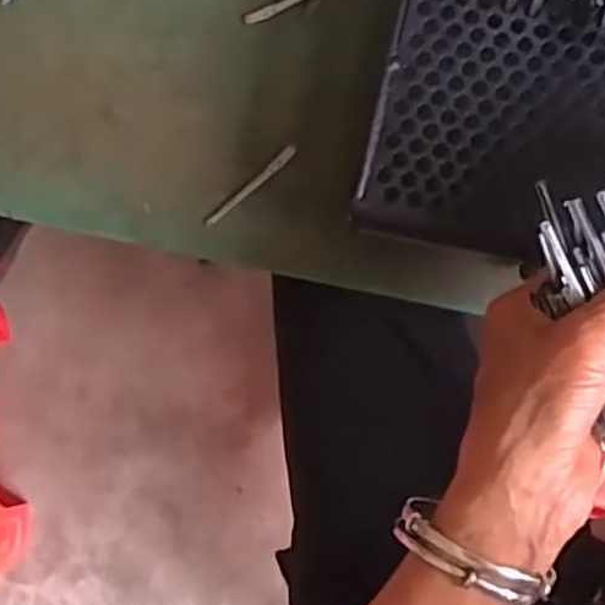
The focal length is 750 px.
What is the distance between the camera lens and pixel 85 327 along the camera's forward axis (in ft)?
3.545

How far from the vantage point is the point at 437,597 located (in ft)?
0.924

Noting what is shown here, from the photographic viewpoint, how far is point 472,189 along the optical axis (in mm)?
367

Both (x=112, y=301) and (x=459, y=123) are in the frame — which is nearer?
(x=459, y=123)

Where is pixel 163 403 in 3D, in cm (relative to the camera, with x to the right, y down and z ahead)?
(-19.4, 14.0, 106.8)

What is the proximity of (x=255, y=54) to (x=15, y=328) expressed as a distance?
757 mm

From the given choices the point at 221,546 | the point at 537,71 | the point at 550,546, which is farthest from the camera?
the point at 221,546

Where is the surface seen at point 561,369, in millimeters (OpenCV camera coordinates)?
(97, 25, 280)

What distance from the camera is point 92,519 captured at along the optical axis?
1.053 m

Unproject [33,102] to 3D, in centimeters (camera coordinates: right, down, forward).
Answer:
(-16.3, -12.2, 45.8)

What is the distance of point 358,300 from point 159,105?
0.563 ft

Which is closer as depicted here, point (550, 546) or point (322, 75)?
point (550, 546)

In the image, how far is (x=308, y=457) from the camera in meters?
0.491

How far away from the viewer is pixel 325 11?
0.447 metres

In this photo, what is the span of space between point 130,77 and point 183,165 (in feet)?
0.210

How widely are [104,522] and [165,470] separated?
0.351 ft

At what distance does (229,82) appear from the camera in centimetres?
45.5

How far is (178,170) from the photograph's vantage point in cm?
45.6

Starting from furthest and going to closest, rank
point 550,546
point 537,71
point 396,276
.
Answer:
point 396,276 > point 537,71 > point 550,546

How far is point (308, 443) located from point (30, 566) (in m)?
0.742

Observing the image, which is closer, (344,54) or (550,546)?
(550,546)

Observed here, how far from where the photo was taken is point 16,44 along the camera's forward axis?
18.28 inches

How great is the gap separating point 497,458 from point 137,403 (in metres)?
0.853
